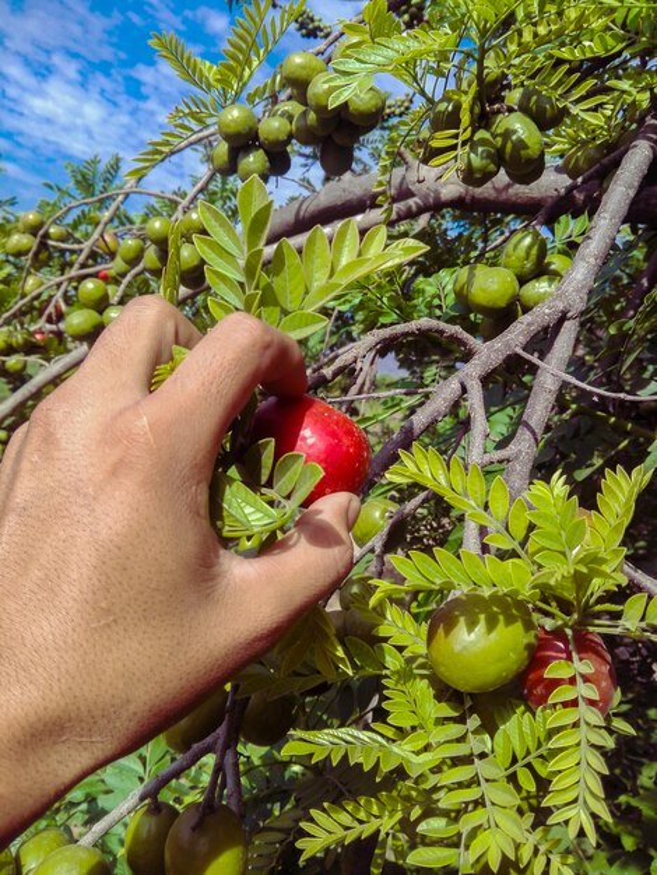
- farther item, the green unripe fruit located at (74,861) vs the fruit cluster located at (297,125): the fruit cluster
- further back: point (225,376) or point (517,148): point (517,148)
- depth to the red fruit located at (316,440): 34.8 cm
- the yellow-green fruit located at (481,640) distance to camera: 33.0 cm
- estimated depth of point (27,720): 31.2 cm
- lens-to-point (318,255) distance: 34.2 cm
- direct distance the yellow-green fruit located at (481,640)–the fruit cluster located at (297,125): 45.3 cm
